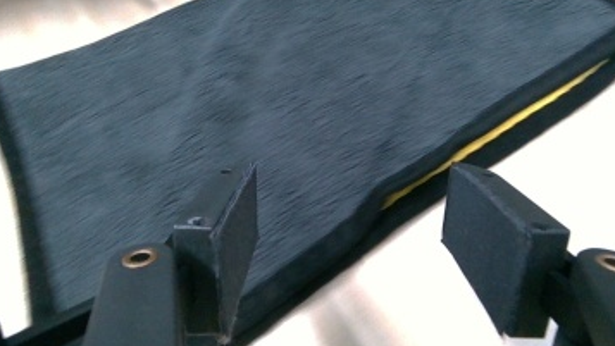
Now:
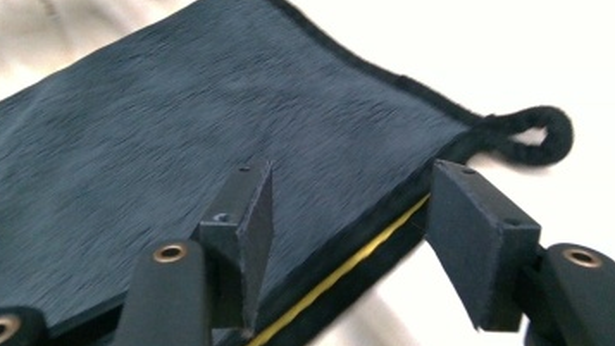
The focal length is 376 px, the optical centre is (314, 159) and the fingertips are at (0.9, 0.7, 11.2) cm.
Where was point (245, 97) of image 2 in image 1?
out of view
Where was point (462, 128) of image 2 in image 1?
out of view
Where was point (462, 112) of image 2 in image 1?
out of view
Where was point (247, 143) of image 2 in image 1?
[431, 26]
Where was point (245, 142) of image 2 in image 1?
[432, 22]
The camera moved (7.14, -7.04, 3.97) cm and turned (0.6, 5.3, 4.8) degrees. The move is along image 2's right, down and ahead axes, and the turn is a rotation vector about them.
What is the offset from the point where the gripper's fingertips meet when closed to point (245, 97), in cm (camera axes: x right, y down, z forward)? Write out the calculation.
Match in image 1: out of view, so can't triangulate
Depth ≈ 18.9 cm
Right of the camera = (x - centre x) × depth / focal length = (245 - 314) × 18.9 / 376 = -3.5 cm
Down from the camera = (y - centre y) × depth / focal length = (97 - 159) × 18.9 / 376 = -3.1 cm
From the fingertips = (right, down, depth) - fingertips = (-3.5, -3.1, 18.9) - (0.9, 0.7, 11.2) = (-4.4, -3.8, 7.7) cm
Is that point where the fingertips would close? no
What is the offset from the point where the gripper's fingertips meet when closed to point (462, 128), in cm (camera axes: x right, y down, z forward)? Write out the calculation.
Match in image 1: out of view, so can't triangulate
Depth ≈ 16.5 cm
Right of the camera = (x - centre x) × depth / focal length = (462 - 314) × 16.5 / 376 = 6.5 cm
Down from the camera = (y - centre y) × depth / focal length = (128 - 159) × 16.5 / 376 = -1.4 cm
From the fingertips = (right, down, depth) - fingertips = (6.5, -1.4, 16.5) - (0.9, 0.7, 11.2) = (5.6, -2.1, 5.3) cm
Is that point where the fingertips would close? no
